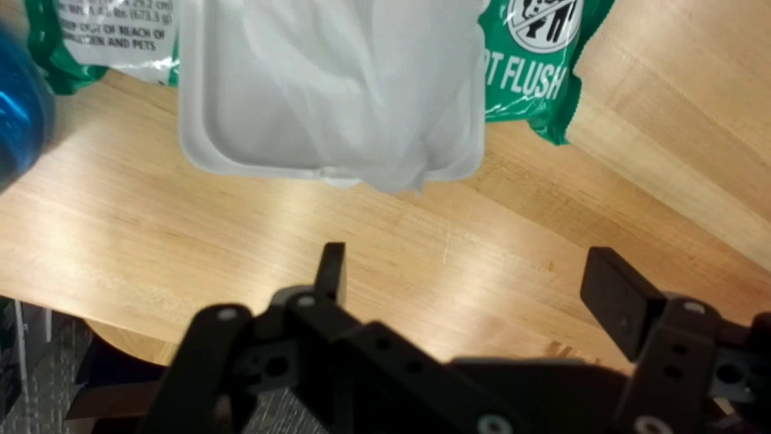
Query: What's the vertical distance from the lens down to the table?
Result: 22.1 cm
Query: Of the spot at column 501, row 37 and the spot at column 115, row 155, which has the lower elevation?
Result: the spot at column 115, row 155
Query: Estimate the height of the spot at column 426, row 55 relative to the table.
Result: 7.9 cm
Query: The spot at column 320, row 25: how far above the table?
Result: 7.0 cm
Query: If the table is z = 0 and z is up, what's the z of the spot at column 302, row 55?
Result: 7.0 cm
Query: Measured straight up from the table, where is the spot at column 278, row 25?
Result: 6.9 cm
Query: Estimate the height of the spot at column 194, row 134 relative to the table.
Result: 8.0 cm
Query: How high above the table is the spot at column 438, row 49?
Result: 7.8 cm
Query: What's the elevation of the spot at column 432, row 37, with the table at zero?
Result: 7.8 cm
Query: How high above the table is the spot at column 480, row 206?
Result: 0.0 cm
